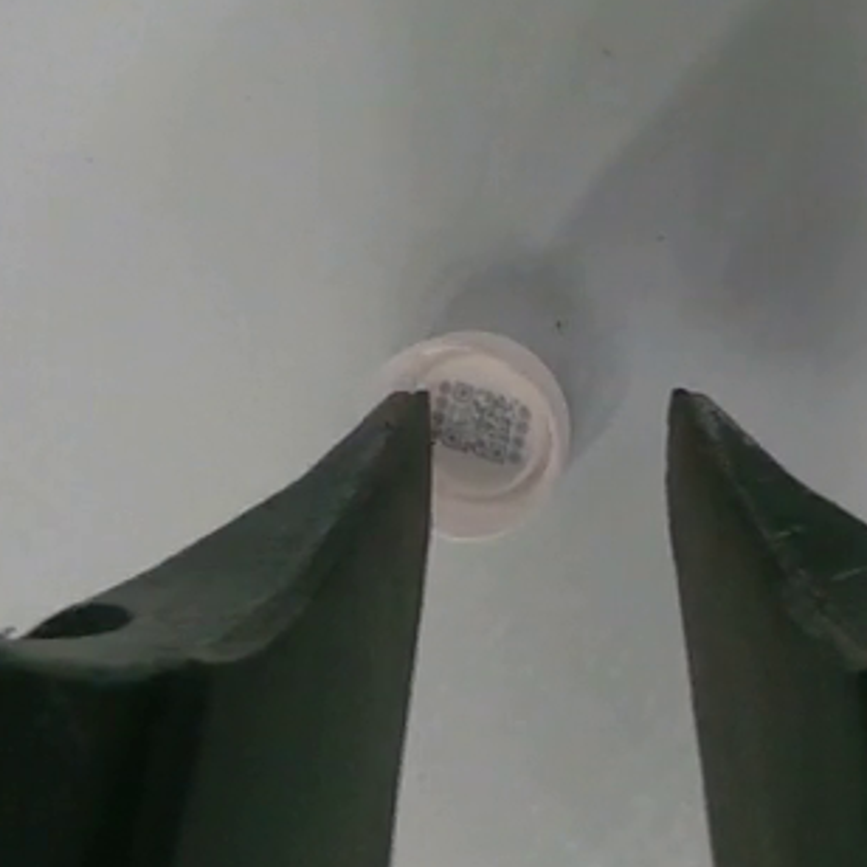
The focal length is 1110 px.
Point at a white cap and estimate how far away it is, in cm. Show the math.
Location: (496, 398)
Edges: (453, 334), (520, 519)
Span in pixels = √((520 - 453)² + (519 - 334)²) = 197 px
Actual span ≈ 3.1 cm
Distance = focal length · actual span / span in pixels = 1110 · 3.1 / 197 = 17.5 cm
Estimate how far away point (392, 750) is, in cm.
11.4
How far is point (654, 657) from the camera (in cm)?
17.1
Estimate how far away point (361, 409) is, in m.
0.177
